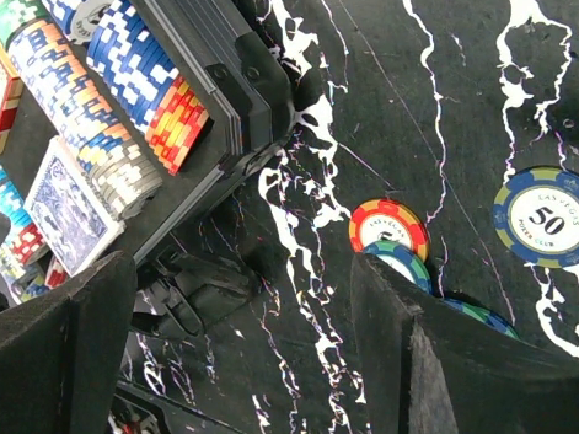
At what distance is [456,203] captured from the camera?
8.87 inches

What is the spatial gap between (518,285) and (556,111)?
74mm

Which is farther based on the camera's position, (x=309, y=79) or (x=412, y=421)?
(x=309, y=79)

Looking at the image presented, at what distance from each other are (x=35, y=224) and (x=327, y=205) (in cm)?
21.2

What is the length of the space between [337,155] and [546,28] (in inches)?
4.06

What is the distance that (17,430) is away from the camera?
80 millimetres

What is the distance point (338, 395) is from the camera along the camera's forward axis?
324 millimetres

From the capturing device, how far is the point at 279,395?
1.187 feet

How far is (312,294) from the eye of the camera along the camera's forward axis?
0.302 metres

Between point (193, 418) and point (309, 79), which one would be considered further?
point (193, 418)

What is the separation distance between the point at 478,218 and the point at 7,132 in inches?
11.60

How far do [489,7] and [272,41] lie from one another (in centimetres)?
10.1

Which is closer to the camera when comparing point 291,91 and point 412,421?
point 412,421

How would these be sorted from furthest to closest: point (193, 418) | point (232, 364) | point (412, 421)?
point (193, 418) > point (232, 364) > point (412, 421)

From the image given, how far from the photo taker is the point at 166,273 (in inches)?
11.70

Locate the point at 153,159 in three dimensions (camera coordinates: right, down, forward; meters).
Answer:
(-0.067, -0.028, 0.256)

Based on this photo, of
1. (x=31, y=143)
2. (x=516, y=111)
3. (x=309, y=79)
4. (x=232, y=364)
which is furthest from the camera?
(x=232, y=364)

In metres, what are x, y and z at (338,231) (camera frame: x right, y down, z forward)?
(0.024, 0.007, 0.272)

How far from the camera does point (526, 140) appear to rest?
0.648 feet

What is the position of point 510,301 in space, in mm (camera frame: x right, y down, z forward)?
(93, 35, 228)

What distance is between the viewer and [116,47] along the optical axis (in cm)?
22.1

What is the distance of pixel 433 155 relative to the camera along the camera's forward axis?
22.2cm
